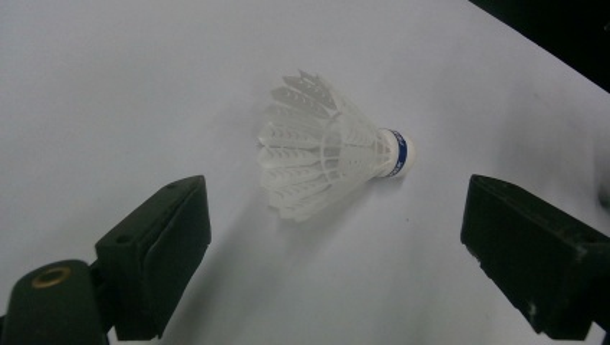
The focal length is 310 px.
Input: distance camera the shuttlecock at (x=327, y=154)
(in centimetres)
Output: It's about 17.3 cm away.
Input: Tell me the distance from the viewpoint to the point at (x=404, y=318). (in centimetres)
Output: 14.3 cm or so.
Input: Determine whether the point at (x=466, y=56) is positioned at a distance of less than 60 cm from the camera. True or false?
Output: True
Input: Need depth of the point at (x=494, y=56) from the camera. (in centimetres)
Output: 27.8 cm.
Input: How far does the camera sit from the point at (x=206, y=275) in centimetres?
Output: I'd say 12.7 cm.
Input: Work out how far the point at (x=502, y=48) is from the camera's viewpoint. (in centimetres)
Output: Somewhere near 29.0 cm.
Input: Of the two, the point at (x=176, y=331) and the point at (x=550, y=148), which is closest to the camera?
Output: The point at (x=176, y=331), I think.
